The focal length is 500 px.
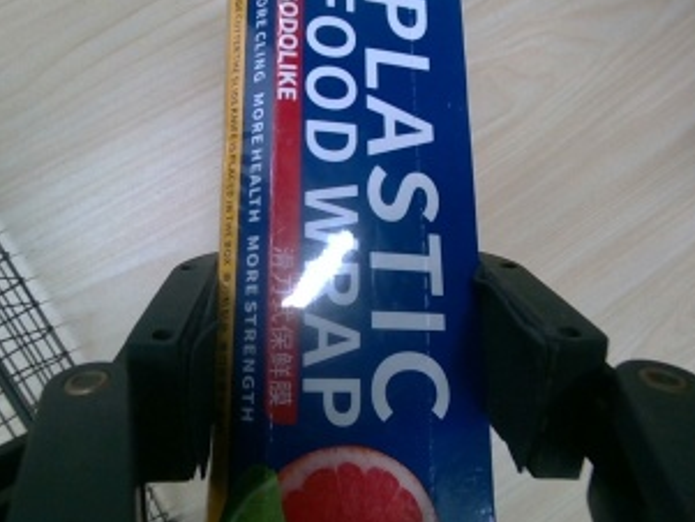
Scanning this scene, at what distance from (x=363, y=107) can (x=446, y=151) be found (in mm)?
19

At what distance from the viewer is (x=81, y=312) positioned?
22.6cm

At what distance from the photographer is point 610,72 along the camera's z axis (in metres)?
0.302

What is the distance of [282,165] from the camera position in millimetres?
91

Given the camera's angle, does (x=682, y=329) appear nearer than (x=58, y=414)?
No

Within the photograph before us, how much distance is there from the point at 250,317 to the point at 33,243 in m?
0.190

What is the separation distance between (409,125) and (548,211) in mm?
211

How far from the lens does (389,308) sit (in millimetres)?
90

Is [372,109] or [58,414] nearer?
[58,414]

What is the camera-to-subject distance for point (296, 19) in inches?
4.00

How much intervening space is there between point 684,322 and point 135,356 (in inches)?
13.01

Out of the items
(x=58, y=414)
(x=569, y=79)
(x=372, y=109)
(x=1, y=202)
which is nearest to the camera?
(x=58, y=414)

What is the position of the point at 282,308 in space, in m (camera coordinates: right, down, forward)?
(-0.011, 0.008, 0.085)

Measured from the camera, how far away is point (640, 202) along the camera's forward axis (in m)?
0.304

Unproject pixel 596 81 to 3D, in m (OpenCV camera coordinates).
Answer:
(0.141, -0.102, 0.300)

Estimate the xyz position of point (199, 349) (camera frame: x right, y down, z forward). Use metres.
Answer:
(-0.023, 0.014, 0.077)

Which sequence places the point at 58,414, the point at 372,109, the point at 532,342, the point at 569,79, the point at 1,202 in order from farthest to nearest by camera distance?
the point at 569,79, the point at 1,202, the point at 372,109, the point at 532,342, the point at 58,414

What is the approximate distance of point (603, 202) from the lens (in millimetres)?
299

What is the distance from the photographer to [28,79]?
22.1 cm

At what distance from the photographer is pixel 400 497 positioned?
81mm

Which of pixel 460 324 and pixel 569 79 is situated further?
pixel 569 79

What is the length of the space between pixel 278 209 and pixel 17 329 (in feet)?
0.646

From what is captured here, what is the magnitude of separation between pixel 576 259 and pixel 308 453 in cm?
25.3
